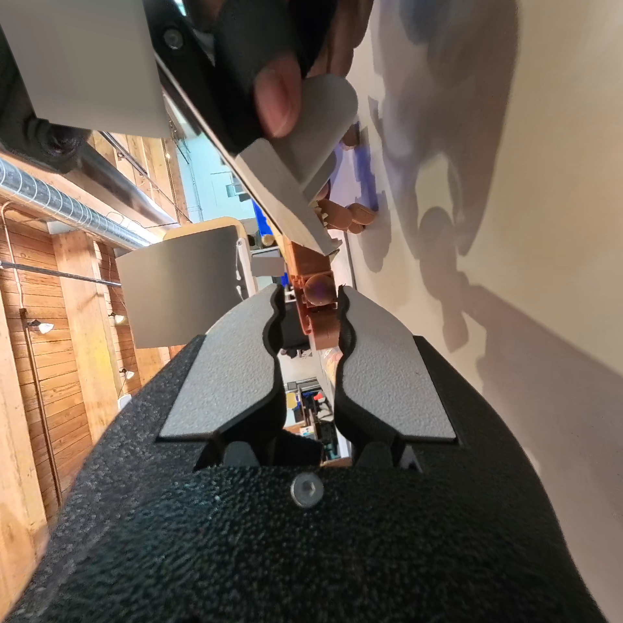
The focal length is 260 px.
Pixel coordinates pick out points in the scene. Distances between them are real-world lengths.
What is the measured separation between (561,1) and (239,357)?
0.445 ft

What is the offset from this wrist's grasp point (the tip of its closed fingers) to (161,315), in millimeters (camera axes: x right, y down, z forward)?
(-432, 23, 610)

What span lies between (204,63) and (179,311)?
723 millimetres

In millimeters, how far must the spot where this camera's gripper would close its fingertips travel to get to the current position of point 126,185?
4242

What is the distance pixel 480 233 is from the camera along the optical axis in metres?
0.11

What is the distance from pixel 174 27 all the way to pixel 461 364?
188 millimetres

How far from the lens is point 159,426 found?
2.49 inches

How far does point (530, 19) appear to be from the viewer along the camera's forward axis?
0.261 feet

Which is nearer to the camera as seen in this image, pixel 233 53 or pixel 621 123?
pixel 621 123

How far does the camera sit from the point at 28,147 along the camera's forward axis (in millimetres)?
124

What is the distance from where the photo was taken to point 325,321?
13.5cm

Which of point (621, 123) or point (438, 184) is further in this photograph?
point (438, 184)

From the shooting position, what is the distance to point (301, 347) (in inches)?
134.94

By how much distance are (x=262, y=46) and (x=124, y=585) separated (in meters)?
0.14

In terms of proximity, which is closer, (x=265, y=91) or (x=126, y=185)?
(x=265, y=91)

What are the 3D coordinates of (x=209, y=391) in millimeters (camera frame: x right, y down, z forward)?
(-28, 22, 72)

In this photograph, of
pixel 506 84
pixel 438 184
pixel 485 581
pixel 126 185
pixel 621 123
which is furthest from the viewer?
pixel 126 185

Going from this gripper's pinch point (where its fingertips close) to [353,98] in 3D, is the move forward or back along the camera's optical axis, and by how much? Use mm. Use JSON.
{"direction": "back", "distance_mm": 33}

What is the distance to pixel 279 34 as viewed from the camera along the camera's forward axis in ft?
0.29

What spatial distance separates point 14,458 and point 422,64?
3.14 meters

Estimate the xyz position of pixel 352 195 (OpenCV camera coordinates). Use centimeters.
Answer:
(4.1, -11.6, 26.2)

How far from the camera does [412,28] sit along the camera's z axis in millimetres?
131

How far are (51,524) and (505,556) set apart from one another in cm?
395.7

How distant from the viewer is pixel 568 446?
0.307 feet

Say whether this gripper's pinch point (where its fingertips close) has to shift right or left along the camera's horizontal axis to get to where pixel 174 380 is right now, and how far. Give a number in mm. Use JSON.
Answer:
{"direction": "left", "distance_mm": 39}

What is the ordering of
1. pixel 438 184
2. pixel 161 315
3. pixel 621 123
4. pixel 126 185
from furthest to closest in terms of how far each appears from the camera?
pixel 126 185
pixel 161 315
pixel 438 184
pixel 621 123

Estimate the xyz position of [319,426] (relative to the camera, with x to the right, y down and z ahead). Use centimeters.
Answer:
(13.2, 190.7, 434.5)
